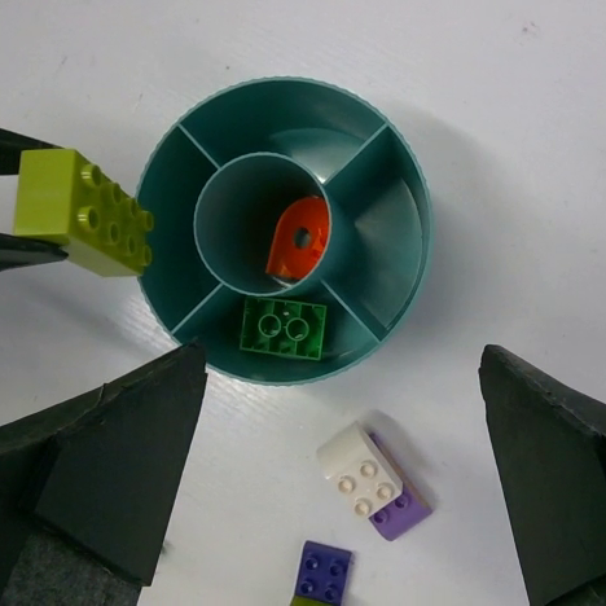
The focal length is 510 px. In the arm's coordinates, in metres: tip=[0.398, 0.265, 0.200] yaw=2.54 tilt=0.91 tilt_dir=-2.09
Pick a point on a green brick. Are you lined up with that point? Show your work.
Green brick: pixel (284, 328)
Going straight down, the gripper lands at: (371, 338)
Error right in the image ≈ -0.054 m
Error up in the image ≈ 0.003 m
Image right, in the arm's axes = (cos(yaw), sin(yaw)) = (cos(2.54), sin(2.54)) = (-0.824, 0.566)
Image up, in the arm's axes = (-sin(yaw), cos(yaw)) = (-0.566, -0.824)
Move = error right * image right + error up * image up = -0.054 * (-0.824, 0.566) + 0.003 * (-0.566, -0.824) = (0.043, -0.033) m
Target = tip + move = (0.398, 0.265) + (0.043, -0.033) = (0.441, 0.232) m
Distance to move = sqrt(0.043^2 + (-0.033)^2) = 0.054 m
Lined up (within 0.02 m)? 0.054 >= 0.02, so no
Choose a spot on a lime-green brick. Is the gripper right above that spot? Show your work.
Lime-green brick: pixel (70, 207)
Going straight down, the gripper lands at: (371, 338)
Error right in the image ≈ -0.095 m
Error up in the image ≈ 0.049 m
Image right, in the arm's axes = (cos(yaw), sin(yaw)) = (cos(2.54), sin(2.54)) = (-0.824, 0.566)
Image up, in the arm's axes = (-sin(yaw), cos(yaw)) = (-0.566, -0.824)
Move = error right * image right + error up * image up = -0.095 * (-0.824, 0.566) + 0.049 * (-0.566, -0.824) = (0.051, -0.094) m
Target = tip + move = (0.398, 0.265) + (0.051, -0.094) = (0.449, 0.171) m
Distance to move = sqrt(0.051^2 + (-0.094)^2) = 0.107 m
Lined up (within 0.02 m)? 0.107 >= 0.02, so no
